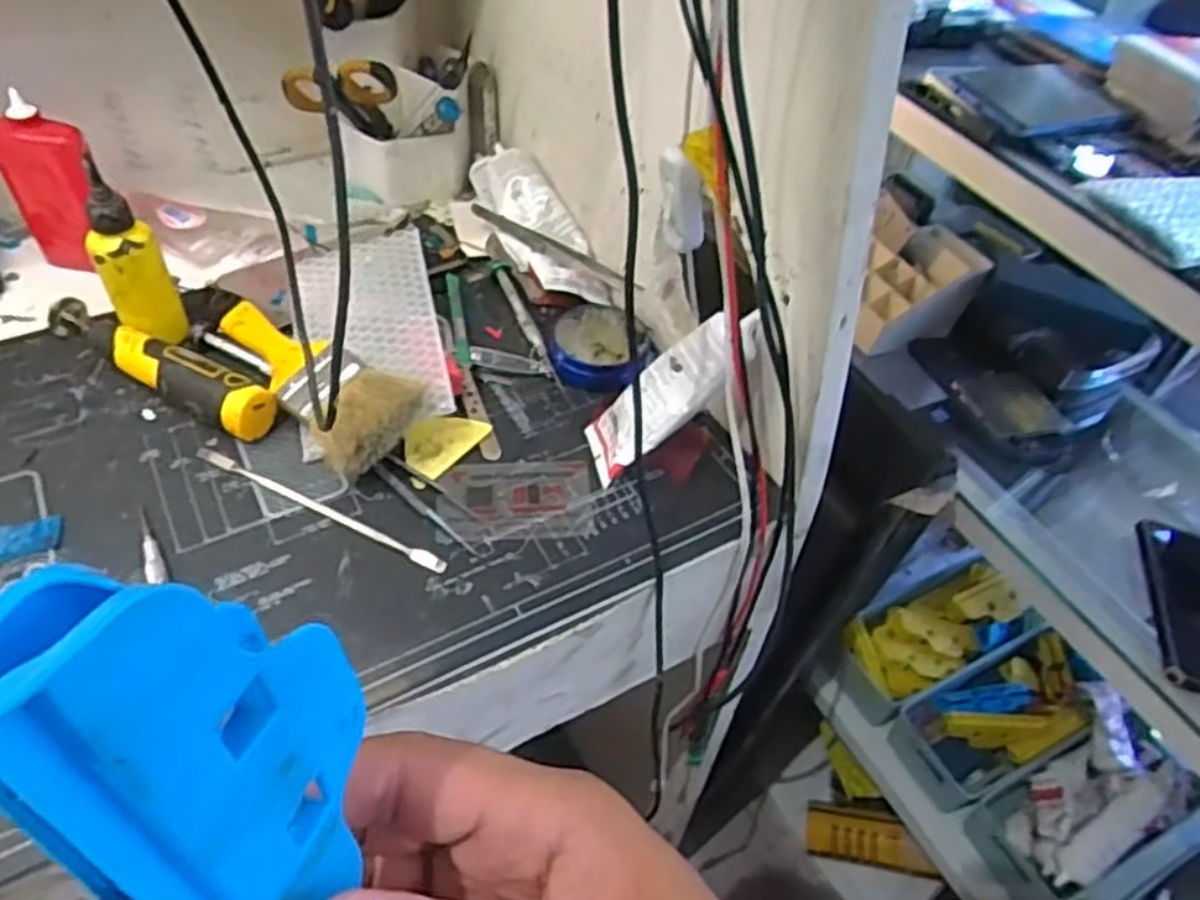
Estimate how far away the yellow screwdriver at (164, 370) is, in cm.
49.4
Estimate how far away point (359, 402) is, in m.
0.478
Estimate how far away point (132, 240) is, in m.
0.467
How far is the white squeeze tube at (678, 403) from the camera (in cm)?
45.1
